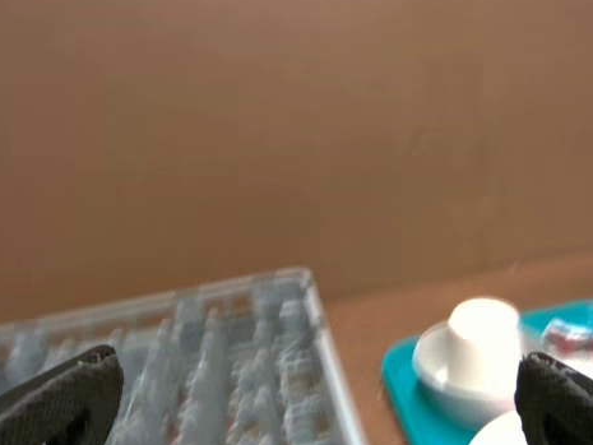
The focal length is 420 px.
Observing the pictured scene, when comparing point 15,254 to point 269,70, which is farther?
point 15,254

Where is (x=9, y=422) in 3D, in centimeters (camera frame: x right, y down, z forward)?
(-4.3, 3.0, 6.5)

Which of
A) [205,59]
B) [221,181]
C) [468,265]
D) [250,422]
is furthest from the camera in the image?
[468,265]

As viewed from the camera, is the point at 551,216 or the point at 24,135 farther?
the point at 551,216

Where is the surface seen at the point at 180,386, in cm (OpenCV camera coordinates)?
(-13.1, 18.6, 47.6)

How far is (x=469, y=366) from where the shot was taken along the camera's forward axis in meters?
0.350

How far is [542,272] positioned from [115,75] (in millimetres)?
670

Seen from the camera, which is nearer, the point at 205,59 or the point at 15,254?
the point at 205,59

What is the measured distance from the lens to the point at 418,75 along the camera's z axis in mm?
570

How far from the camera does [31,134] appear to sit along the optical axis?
571mm

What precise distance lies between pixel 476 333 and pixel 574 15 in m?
0.504

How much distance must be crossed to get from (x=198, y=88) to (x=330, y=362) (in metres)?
0.407

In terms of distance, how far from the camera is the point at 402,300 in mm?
608

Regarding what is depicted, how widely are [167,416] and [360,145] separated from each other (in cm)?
41.4

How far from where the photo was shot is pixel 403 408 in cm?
37.5

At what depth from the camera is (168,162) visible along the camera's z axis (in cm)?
58.7

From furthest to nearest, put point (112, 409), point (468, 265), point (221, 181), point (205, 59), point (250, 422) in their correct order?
point (468, 265), point (221, 181), point (205, 59), point (250, 422), point (112, 409)

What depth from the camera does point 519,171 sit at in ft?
2.023

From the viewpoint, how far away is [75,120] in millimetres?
568

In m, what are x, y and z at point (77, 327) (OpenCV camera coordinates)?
(-0.259, 0.124, 0.503)

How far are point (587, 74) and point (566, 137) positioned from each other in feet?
0.304

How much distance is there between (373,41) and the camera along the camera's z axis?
0.554 metres

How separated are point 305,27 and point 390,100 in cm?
15.1
